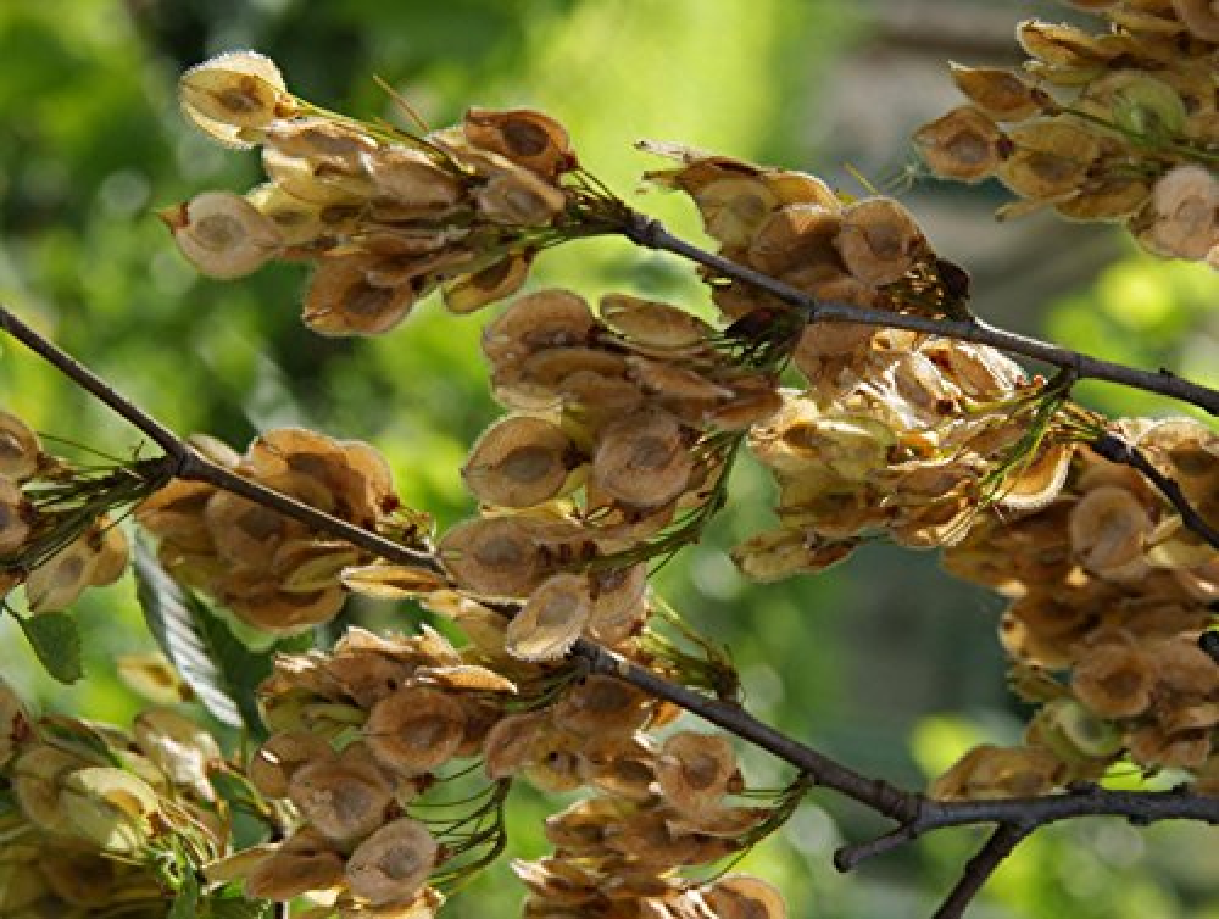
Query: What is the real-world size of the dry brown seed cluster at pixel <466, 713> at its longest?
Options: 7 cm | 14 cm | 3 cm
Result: 7 cm
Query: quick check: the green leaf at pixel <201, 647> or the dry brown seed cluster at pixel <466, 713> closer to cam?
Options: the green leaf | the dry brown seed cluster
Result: the dry brown seed cluster
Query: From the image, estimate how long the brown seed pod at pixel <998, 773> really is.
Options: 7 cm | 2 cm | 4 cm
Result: 2 cm
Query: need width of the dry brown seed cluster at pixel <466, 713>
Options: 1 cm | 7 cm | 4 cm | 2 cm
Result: 4 cm
